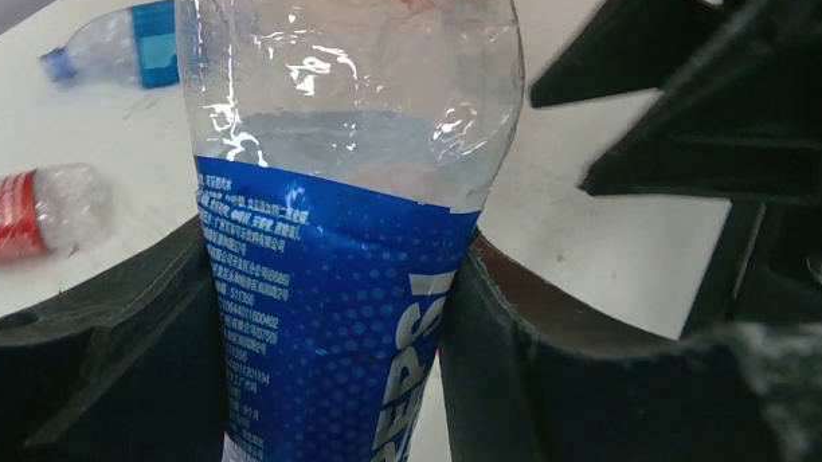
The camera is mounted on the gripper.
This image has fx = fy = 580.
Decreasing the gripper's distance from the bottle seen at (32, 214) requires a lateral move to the left.
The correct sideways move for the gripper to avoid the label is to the right.
